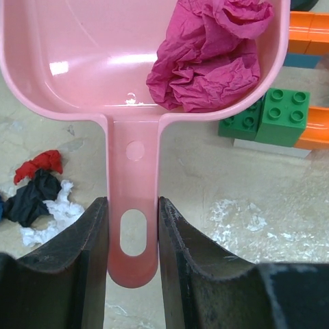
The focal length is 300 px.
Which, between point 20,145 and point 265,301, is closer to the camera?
point 265,301

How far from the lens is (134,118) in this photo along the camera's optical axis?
139 millimetres

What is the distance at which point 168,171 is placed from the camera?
0.292 m

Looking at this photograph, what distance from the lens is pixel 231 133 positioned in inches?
10.48

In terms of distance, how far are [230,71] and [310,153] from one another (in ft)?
0.591

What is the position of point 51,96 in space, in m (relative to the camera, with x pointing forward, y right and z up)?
(0.157, -0.062, 0.037)

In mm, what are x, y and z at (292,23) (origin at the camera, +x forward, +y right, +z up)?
(286, 117, 130)

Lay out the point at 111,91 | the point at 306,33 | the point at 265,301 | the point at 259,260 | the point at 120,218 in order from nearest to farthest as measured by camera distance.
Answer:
the point at 265,301
the point at 120,218
the point at 111,91
the point at 259,260
the point at 306,33

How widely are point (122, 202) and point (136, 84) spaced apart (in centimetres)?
6.7

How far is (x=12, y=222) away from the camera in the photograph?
0.292 metres

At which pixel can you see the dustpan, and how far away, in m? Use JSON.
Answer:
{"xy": [66, 62], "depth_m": 0.164}

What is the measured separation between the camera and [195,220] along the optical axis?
0.274 m

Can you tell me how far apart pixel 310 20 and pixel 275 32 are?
187 millimetres

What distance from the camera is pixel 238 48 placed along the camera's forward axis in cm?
14.2

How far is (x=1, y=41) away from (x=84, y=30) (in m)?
0.044

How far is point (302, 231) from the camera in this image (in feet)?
0.858

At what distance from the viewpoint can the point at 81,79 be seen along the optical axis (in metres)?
0.163

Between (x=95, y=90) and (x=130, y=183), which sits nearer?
(x=130, y=183)
